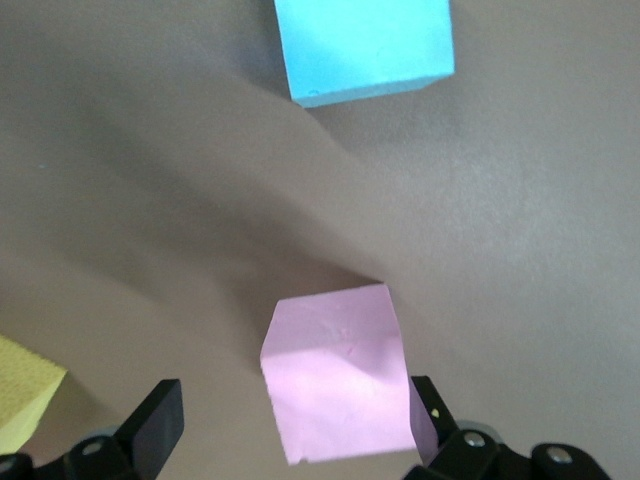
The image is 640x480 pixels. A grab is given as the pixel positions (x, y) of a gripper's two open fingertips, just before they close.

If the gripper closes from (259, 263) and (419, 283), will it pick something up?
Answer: No

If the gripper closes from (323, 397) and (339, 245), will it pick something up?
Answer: No

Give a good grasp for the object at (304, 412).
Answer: [[260, 376], [417, 353]]

